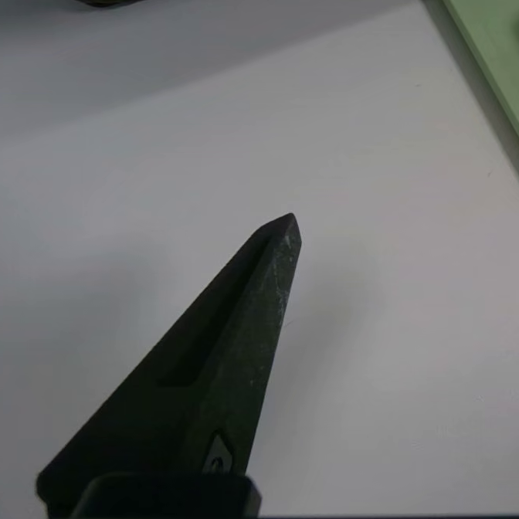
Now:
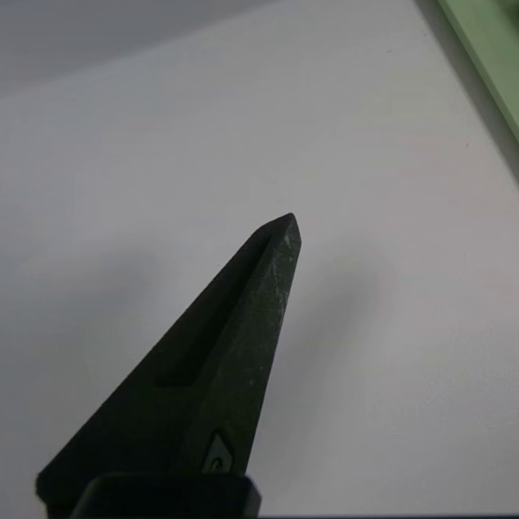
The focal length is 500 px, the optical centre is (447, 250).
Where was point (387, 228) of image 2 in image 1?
[413, 250]
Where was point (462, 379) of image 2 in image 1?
[481, 396]
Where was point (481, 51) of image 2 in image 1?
[504, 85]
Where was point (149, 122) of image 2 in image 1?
[195, 148]
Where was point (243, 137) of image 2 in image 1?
[281, 163]
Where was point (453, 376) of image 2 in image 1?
[473, 393]
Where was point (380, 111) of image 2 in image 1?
[408, 140]
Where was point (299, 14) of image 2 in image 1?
[335, 49]
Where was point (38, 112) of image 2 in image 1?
[96, 137]
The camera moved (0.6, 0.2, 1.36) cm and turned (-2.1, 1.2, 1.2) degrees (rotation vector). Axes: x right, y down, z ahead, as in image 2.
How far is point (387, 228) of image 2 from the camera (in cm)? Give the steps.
In image 1: (413, 250)
Lens distortion: small
Corrected for the turn = (413, 250) rotated by (2.1, -1.2, -1.2) degrees = (402, 232)
Shift in x = 402 - 387 = 15 px
Pixels from centre = 402 - 447 = -45 px
Depth = (focal length * move right - pixels from centre * move ahead) / shift = (500 * 0.6 - (-45) * 1.36) / 15 = (300 - (-61.2)) / 15 = 361.2 / 15 = 24.1 cm
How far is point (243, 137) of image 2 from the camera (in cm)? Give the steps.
In image 1: (281, 163)
Lens distortion: small
Corrected for the turn = (281, 163) rotated by (2.1, -1.2, -1.2) degrees = (266, 147)
Shift in x = 266 - 243 = 23 px
Pixels from centre = 266 - 447 = -181 px
Depth = (focal length * move right - pixels from centre * move ahead) / shift = (500 * 0.6 - (-181) * 1.36) / 23 = (300 - (-246.16)) / 23 = 546.16 / 23 = 23.7 cm
